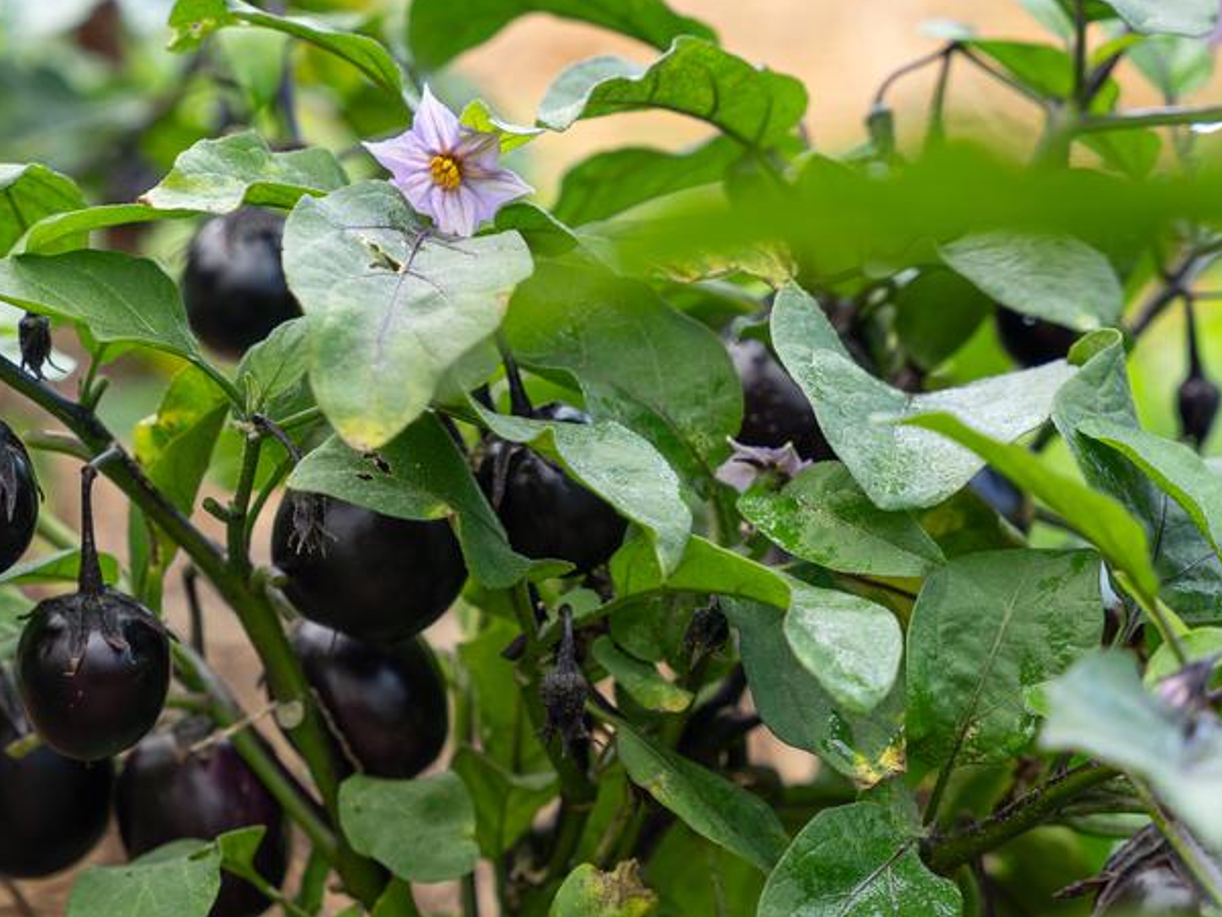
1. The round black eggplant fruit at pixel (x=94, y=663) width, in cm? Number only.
4.6
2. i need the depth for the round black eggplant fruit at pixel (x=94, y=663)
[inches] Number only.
31.0
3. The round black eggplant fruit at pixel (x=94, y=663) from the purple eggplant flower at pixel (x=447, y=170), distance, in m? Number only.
0.178
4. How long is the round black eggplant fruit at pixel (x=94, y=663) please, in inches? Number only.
3.4
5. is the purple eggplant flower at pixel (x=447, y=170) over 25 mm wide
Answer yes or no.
Yes
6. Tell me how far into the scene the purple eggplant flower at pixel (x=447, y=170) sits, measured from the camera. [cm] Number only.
79.4
